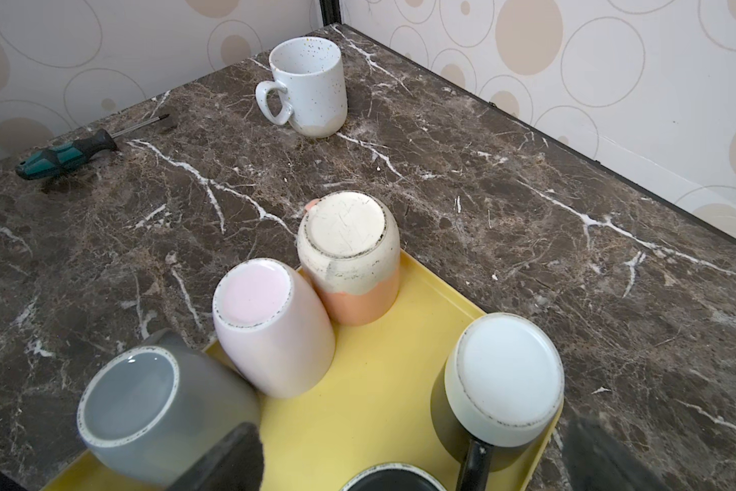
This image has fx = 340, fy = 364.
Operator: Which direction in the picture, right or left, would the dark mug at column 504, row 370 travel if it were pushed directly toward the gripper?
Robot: Left.
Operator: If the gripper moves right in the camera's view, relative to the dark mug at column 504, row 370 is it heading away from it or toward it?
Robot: Toward it.
